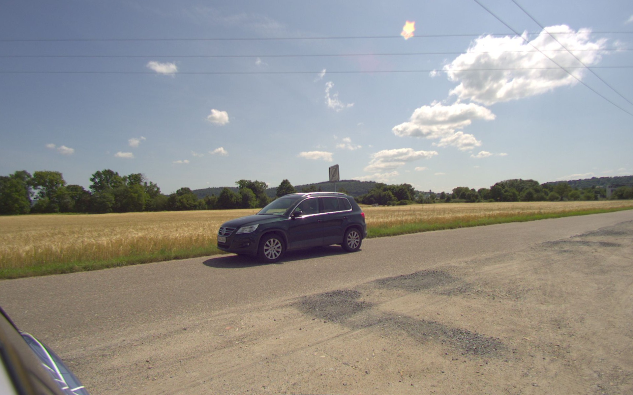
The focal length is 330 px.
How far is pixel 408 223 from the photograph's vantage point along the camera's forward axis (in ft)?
56.0

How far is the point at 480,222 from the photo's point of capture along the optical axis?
63.6ft

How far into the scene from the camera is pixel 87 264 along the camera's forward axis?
752cm

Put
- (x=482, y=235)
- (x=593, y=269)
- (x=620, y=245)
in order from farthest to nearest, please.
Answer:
(x=482, y=235) → (x=620, y=245) → (x=593, y=269)

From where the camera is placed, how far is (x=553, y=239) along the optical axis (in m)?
12.1

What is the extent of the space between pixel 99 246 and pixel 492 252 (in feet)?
35.7

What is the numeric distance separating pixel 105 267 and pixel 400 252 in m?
7.31

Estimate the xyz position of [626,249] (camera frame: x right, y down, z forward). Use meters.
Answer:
(9.04, 1.48, 9.45)

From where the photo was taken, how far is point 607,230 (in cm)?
1446

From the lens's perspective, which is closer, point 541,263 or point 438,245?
point 541,263

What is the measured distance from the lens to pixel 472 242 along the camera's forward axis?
11148 mm

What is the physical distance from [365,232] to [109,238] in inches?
297

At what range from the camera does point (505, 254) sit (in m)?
8.75

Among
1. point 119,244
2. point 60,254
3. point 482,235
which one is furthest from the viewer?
point 482,235

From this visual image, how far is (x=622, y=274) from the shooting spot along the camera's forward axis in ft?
20.7

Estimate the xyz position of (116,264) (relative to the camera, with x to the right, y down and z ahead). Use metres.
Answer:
(-4.56, 1.55, 7.67)

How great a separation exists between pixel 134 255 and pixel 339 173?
777 centimetres

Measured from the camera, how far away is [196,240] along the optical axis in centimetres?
1092

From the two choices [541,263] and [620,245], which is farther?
[620,245]

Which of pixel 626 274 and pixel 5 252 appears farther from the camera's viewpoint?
pixel 5 252

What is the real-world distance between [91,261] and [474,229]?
52.2 feet

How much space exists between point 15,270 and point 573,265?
12.2 meters

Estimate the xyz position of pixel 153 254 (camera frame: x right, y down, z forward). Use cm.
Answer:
(-463, 167, 964)
